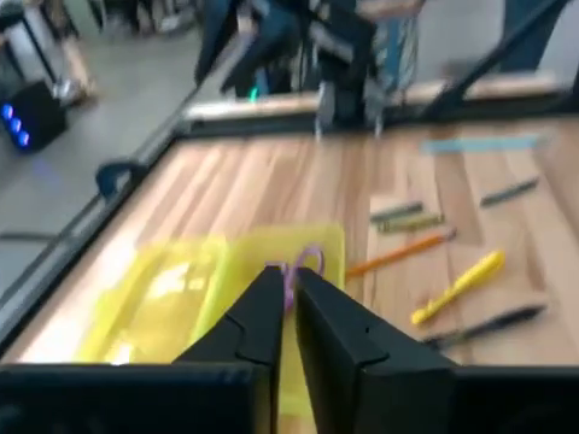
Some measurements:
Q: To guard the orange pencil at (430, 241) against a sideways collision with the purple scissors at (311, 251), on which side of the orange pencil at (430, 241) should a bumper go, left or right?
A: Left
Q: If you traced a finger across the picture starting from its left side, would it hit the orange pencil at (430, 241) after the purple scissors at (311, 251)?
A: Yes
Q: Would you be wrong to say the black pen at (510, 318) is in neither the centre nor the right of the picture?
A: Yes
